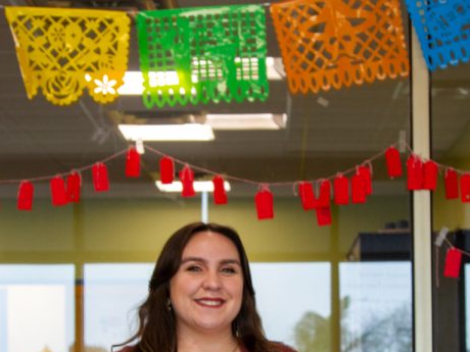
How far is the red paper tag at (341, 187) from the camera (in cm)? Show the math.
Endpoints: (340, 174), (341, 205)
Real size ~ 10.5 cm
Apparent size = sqrt((341 - 340)**2 + (205 - 174)**2) = 31 px
Focal length ~ 1030 px
Distance from the camera = focal length * real size / apparent size = 1030 * 10.5 / 31 = 348.9 cm
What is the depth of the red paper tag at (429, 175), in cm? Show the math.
Endpoints: (430, 159), (429, 190)
Real size ~ 9.7 cm
Apparent size = sqrt((430 - 429)**2 + (190 - 159)**2) = 31 px
Distance from the camera = focal length * real size / apparent size = 1030 * 9.7 / 31 = 322.3 cm
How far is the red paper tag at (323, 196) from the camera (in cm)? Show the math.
Endpoints: (326, 179), (322, 208)
Real size ~ 9.8 cm
Apparent size = sqrt((326 - 322)**2 + (208 - 179)**2) = 29 px
Distance from the camera = focal length * real size / apparent size = 1030 * 9.8 / 29 = 348.1 cm
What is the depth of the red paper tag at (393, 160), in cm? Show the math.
Endpoints: (390, 146), (396, 177)
Real size ~ 10.2 cm
Apparent size = sqrt((396 - 390)**2 + (177 - 146)**2) = 32 px
Distance from the camera = focal length * real size / apparent size = 1030 * 10.2 / 32 = 328.3 cm
